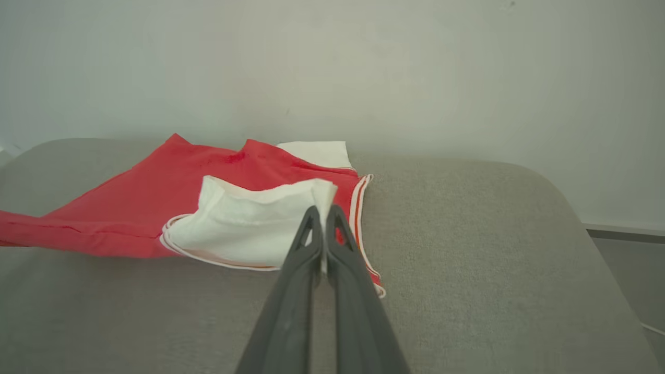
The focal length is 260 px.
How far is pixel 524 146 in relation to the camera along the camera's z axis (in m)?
0.525

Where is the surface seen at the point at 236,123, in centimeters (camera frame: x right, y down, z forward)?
(-22.6, -14.9, 61.5)

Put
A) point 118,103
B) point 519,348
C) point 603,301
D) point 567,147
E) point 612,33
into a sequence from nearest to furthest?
point 519,348
point 603,301
point 612,33
point 567,147
point 118,103

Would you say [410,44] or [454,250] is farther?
[410,44]

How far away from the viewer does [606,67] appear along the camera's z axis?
16.09 inches

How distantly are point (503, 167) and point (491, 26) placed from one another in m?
0.222

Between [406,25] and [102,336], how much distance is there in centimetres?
57.9

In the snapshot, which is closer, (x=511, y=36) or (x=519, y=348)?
(x=519, y=348)

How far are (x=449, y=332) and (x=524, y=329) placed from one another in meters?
0.076

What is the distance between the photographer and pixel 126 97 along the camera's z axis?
0.612 m

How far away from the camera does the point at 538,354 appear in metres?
0.218

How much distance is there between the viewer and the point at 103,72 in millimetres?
576

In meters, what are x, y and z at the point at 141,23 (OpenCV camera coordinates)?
(-0.367, -0.314, 0.498)

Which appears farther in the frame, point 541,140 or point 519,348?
point 541,140

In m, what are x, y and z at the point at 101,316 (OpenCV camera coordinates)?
(-0.246, 0.137, 0.251)

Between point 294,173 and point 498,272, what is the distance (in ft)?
0.970

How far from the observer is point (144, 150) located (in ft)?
1.525

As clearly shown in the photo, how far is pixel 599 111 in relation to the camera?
0.453 metres

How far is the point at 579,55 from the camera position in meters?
0.407

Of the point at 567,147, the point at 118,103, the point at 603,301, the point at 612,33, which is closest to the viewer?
the point at 603,301

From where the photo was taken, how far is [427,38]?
1.438ft

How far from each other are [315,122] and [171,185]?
314mm

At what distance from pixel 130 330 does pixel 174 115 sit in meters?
0.528
